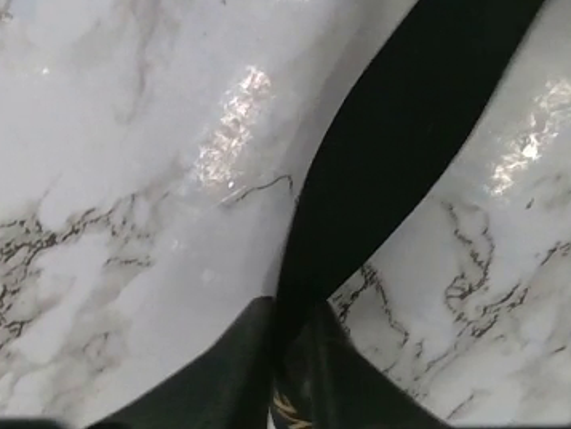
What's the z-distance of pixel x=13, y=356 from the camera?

17.2 cm.

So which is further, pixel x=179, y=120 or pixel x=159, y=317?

Pixel x=159, y=317.

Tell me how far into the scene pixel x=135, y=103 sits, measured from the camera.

13.7 cm.

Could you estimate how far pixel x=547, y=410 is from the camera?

15.2 cm.

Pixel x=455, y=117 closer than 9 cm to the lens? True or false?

False.

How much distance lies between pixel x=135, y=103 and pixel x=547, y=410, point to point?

12.3 cm.

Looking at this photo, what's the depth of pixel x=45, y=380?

17.3 cm.

